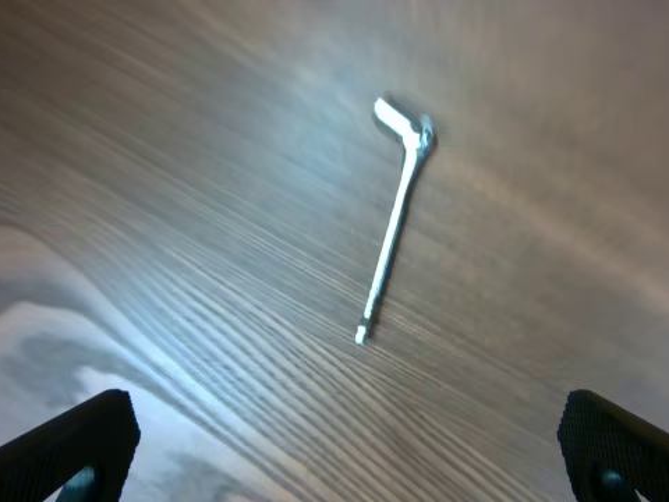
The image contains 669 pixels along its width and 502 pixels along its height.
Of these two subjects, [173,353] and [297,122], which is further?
[173,353]

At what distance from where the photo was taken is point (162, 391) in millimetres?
297

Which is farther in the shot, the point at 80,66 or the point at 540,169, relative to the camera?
the point at 80,66

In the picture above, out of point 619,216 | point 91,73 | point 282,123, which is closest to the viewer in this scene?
point 619,216

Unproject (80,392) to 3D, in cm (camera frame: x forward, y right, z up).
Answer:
(31.0, -17.2, -9.6)

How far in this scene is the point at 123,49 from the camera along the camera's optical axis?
0.29 metres

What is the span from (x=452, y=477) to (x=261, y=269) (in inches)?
6.57

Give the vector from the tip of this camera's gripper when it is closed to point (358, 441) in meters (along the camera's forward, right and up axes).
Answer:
(0.176, 0.012, -0.081)

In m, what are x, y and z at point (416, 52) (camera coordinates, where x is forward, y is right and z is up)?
(0.251, 0.046, 0.111)

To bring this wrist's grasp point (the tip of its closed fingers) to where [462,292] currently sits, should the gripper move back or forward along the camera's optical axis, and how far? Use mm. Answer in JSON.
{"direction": "forward", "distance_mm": 158}

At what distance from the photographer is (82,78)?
29.4 cm

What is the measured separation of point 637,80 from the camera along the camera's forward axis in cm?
22.8

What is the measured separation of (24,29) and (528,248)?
13.57 inches

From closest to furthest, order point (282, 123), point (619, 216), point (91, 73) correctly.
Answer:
point (619, 216), point (282, 123), point (91, 73)

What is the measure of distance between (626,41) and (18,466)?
0.956 feet

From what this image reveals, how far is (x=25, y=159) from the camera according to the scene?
1.006ft

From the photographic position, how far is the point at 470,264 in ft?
0.82

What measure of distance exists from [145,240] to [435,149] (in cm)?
18.8

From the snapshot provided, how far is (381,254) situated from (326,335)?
0.06 meters

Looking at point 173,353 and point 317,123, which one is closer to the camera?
point 317,123

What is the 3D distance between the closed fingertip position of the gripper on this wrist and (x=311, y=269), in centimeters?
17.8

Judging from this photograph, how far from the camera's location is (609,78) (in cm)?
23.1

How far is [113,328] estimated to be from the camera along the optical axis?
0.990 feet

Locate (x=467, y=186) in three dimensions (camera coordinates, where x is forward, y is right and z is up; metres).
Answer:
(0.249, 0.074, 0.036)

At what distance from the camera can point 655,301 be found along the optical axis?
0.23 m

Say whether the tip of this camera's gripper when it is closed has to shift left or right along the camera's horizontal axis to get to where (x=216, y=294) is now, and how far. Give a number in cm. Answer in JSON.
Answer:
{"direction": "left", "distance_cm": 7.6}

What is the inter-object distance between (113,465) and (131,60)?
0.27 m
